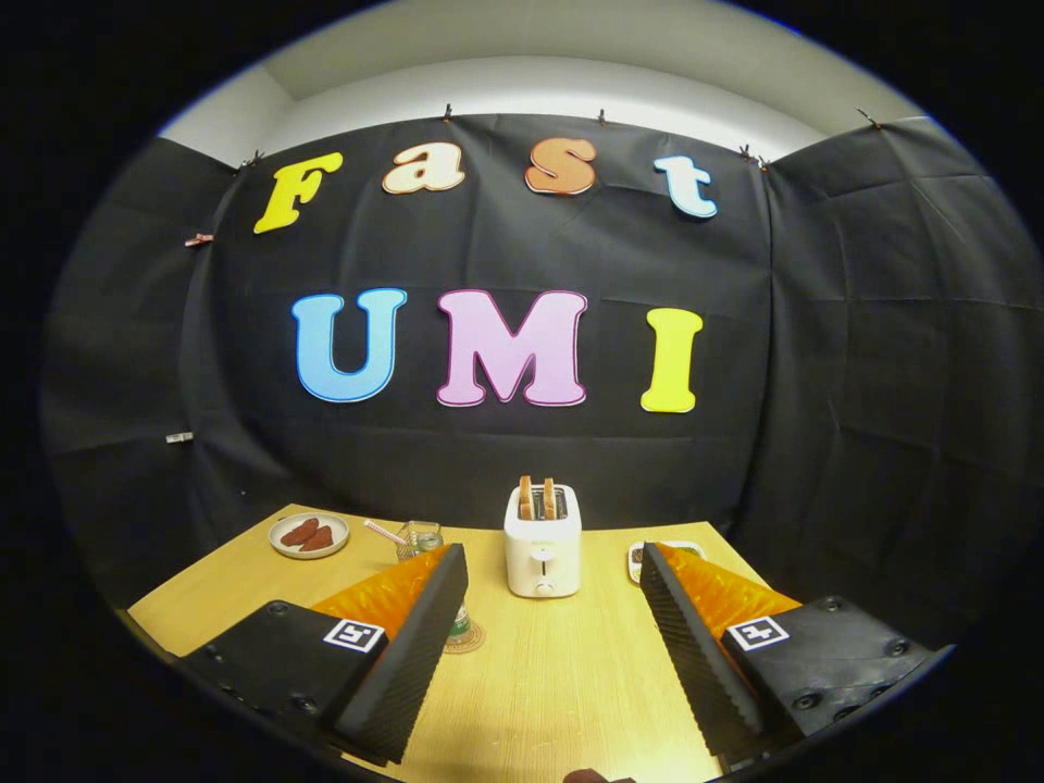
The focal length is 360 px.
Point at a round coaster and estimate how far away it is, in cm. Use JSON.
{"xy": [468, 642], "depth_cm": 39.6}
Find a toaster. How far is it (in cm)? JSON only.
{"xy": [543, 541], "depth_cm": 48.9}
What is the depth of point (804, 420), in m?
0.821
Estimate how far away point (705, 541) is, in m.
0.696
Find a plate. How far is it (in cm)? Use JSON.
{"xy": [311, 552], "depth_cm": 53.8}
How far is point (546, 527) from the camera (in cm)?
50.6
